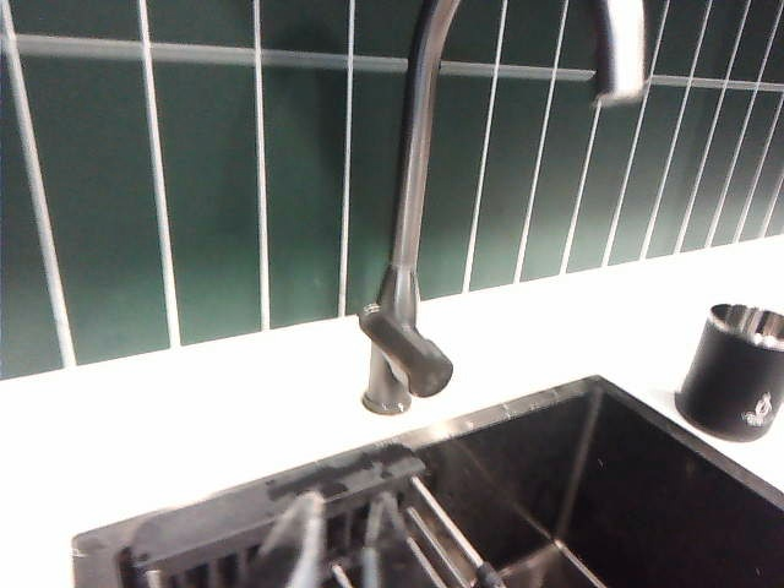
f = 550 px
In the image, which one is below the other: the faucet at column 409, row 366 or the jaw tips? the jaw tips
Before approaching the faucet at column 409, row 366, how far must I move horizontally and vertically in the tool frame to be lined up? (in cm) 1.2 cm to the right and 17.3 cm down
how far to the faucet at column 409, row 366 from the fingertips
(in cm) 32.9 cm
